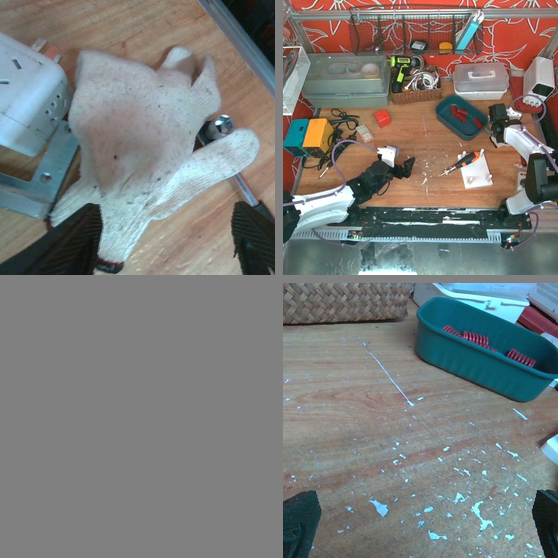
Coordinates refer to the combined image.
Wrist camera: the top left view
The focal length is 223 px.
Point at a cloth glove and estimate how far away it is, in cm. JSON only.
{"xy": [150, 144], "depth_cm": 15.5}
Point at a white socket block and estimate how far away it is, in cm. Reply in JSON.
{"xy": [12, 92], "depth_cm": 12.3}
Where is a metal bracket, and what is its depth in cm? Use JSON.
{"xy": [35, 183], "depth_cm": 15.6}
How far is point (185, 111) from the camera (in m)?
0.178
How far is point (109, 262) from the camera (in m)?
0.154
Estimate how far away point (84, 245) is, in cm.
8.0
